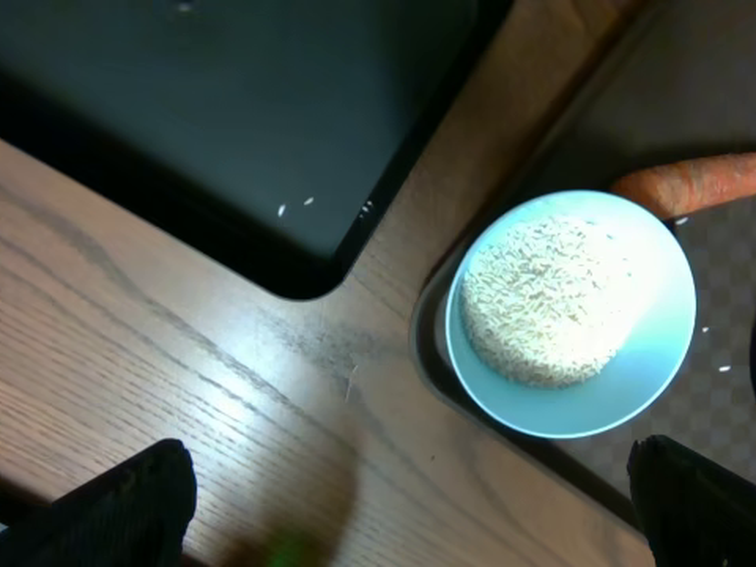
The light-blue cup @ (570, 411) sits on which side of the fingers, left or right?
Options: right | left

right

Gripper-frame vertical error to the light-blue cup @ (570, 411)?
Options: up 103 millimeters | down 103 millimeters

down 103 millimeters

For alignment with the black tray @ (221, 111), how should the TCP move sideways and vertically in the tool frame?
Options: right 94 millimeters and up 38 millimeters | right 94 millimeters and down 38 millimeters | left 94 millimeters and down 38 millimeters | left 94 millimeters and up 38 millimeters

left 94 millimeters and up 38 millimeters

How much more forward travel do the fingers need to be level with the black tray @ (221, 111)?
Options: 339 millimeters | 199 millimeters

199 millimeters

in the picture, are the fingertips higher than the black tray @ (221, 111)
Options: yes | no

no

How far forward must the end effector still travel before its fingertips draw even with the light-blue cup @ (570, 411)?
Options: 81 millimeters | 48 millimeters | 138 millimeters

138 millimeters

